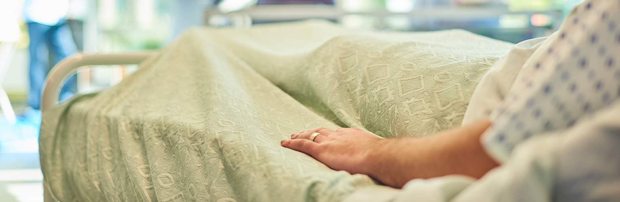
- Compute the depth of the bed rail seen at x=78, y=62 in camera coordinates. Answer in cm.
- ~294.0 cm
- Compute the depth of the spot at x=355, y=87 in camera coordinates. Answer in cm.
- ~216.7 cm
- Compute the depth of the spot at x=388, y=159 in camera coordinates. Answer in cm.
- ~165.3 cm
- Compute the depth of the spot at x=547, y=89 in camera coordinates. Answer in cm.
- ~142.2 cm
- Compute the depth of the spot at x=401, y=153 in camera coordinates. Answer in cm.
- ~162.5 cm
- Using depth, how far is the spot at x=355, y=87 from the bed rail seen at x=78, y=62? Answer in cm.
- ~129.7 cm
